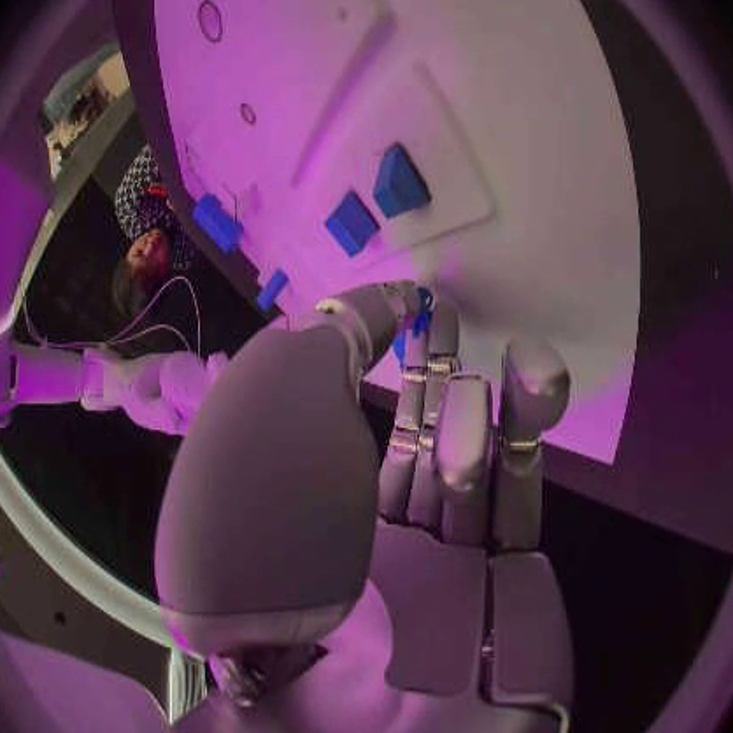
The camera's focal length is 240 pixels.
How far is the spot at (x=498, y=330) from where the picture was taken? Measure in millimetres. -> 117 millimetres
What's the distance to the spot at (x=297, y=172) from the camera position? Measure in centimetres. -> 12.1 centimetres
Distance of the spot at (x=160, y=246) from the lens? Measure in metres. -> 0.584 metres
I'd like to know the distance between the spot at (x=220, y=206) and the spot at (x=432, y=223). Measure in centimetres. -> 24.1 centimetres
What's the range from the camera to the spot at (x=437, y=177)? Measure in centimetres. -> 7.6 centimetres
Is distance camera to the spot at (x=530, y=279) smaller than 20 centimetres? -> yes
